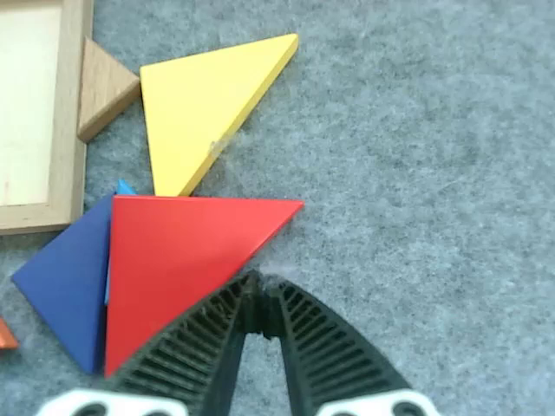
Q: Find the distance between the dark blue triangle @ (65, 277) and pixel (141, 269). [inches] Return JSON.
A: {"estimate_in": 1.2}
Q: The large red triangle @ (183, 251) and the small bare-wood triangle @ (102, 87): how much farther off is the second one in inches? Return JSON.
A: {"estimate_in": 1.1}
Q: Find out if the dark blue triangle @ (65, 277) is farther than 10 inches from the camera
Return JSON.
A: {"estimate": false}
